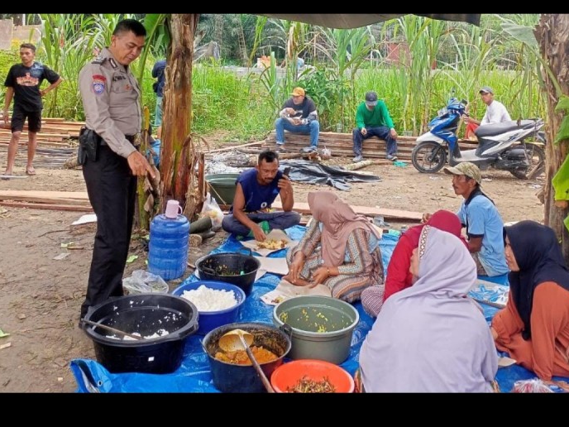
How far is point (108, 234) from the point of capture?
11.9 feet

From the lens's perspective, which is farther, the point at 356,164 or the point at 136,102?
the point at 356,164

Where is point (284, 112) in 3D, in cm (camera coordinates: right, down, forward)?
(-1, -195, 1032)

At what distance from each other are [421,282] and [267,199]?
3.18 m

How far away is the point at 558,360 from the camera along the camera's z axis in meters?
2.88

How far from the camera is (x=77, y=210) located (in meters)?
6.44

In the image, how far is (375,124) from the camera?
10.2 meters

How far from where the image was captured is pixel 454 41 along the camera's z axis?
1016 cm

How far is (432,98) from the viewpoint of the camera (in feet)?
35.2

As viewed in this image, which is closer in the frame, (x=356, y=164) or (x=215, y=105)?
(x=356, y=164)

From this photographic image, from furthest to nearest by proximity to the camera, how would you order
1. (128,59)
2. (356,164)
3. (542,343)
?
1. (356,164)
2. (128,59)
3. (542,343)

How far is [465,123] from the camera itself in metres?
10.5

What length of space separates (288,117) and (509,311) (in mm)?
7630

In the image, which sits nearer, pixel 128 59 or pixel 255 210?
pixel 128 59

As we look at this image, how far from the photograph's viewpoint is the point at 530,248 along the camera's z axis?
286 centimetres

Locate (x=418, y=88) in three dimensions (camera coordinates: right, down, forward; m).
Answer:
(2.57, -2.41, 10.31)

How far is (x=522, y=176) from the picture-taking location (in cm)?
881

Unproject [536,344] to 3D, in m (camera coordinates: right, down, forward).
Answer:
(1.32, 0.69, 2.82)

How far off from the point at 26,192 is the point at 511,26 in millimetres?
5840

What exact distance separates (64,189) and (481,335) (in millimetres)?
6602

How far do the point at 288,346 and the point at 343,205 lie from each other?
1.33m

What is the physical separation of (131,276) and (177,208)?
73 centimetres

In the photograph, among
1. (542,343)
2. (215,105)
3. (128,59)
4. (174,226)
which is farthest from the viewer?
(215,105)
